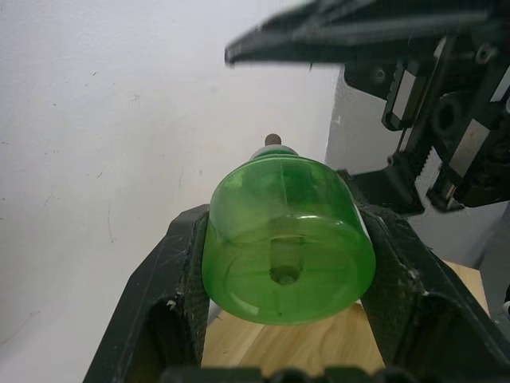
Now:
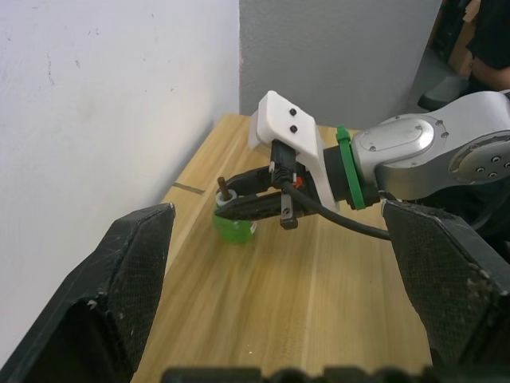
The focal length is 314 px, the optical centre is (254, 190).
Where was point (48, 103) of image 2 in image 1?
[171, 200]
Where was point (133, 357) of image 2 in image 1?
on the gripper
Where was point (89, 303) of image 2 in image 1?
on the gripper
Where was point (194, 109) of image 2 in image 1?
hidden
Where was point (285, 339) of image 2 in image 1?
out of view
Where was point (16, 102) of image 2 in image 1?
[151, 198]
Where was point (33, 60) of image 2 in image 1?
[172, 167]
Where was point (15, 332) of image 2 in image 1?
out of view
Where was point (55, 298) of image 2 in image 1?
on the gripper
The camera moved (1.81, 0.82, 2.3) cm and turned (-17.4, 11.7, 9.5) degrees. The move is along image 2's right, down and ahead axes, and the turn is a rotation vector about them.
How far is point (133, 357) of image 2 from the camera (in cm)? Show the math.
Same point in image 1: it moves with the camera, so can't triangulate
Estimated depth: about 6.9 cm
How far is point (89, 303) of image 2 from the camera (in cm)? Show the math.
Same point in image 1: it moves with the camera, so can't triangulate
Estimated depth: about 5.8 cm
